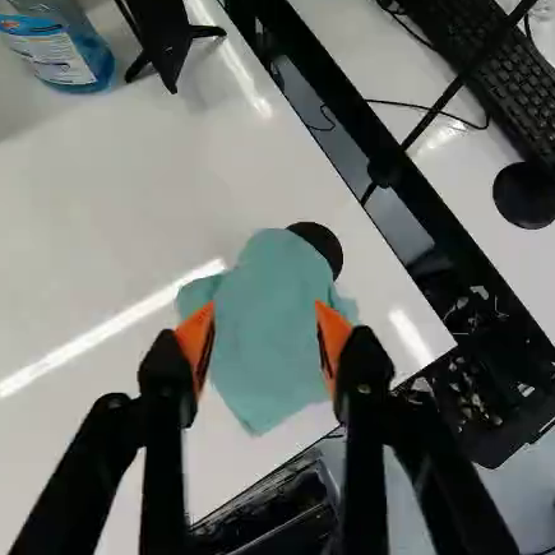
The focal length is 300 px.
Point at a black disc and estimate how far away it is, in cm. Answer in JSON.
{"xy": [320, 243], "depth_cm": 38.6}
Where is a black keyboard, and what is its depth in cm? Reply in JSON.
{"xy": [496, 64], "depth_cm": 39.2}
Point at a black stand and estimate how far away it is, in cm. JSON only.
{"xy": [160, 18], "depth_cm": 30.8}
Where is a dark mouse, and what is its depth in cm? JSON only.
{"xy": [527, 195], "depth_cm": 39.3}
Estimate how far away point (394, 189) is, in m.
0.424
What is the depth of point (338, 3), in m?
0.436
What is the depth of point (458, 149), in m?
0.405
